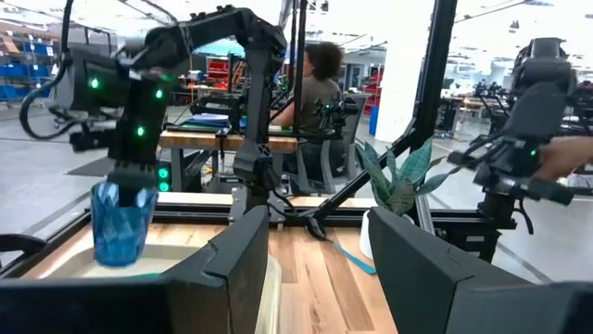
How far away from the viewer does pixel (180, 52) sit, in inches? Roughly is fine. About 17 in from the camera.
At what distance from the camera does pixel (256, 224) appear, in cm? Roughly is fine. 9 cm.
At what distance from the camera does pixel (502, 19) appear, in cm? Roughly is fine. It's 465 cm away.
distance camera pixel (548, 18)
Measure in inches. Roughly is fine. That's 177 in.
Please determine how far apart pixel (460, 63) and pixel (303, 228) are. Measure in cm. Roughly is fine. Roughly 537 cm in a straight line.
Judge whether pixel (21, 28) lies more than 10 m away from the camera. no
